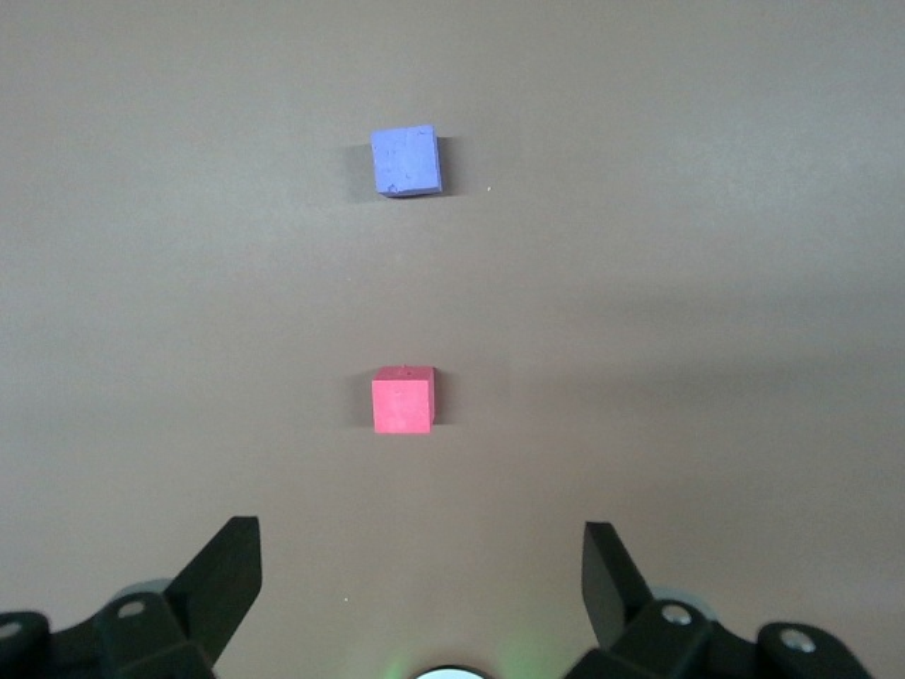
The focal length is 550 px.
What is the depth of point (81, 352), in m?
0.64
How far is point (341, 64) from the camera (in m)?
0.57
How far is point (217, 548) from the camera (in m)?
0.13
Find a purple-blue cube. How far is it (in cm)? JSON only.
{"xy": [406, 156], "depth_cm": 53.2}
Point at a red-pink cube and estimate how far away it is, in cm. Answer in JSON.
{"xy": [400, 388], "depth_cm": 57.8}
